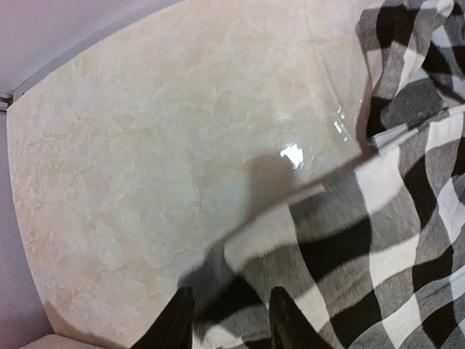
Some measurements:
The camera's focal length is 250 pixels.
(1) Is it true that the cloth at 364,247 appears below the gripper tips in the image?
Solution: No.
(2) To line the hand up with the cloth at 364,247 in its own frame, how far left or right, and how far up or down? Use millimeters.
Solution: You'd move 94 mm right and 26 mm down.
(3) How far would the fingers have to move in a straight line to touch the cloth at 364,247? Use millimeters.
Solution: It measures 111 mm.
